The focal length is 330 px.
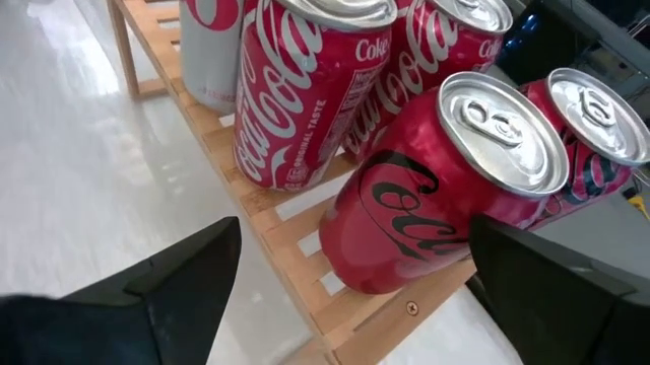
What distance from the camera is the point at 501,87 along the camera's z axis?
12.5 centimetres

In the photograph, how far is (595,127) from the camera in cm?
13.4

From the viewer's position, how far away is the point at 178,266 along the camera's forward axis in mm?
71

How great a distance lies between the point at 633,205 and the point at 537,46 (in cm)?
118.7

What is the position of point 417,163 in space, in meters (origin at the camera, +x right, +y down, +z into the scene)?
(0.032, -0.007, 0.113)

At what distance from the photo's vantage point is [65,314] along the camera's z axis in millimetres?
43

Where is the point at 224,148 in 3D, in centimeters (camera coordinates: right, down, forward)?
(-6.7, -2.3, 22.3)

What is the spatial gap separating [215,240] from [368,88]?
0.324 feet

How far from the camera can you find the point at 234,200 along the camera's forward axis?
215mm

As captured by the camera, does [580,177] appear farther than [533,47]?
No

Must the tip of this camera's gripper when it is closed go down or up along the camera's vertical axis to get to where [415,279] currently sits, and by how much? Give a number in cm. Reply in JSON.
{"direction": "down", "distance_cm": 3.0}

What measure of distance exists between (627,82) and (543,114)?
2628 mm

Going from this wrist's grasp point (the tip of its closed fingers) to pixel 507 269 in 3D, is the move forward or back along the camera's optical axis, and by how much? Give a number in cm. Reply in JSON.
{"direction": "back", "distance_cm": 2.2}

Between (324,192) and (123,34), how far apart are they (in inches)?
11.40

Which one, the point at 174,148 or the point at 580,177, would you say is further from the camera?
the point at 174,148

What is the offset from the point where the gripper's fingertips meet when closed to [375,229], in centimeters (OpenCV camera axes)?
(1.1, 0.2, 3.3)

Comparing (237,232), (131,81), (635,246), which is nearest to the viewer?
(237,232)

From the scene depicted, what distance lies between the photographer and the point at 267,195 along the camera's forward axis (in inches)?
8.40

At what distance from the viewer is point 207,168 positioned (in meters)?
0.403

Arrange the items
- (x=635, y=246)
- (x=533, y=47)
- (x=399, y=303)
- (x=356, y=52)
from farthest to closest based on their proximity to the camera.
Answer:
1. (x=533, y=47)
2. (x=635, y=246)
3. (x=399, y=303)
4. (x=356, y=52)

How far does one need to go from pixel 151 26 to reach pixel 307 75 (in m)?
0.203

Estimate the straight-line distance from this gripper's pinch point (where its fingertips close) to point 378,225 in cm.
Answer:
3.2

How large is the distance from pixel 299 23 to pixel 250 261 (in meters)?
0.289

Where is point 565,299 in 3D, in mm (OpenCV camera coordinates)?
(51, 25, 69)

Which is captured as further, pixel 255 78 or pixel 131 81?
pixel 131 81

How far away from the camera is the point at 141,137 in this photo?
15.63 inches

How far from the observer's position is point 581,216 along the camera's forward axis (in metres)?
1.709
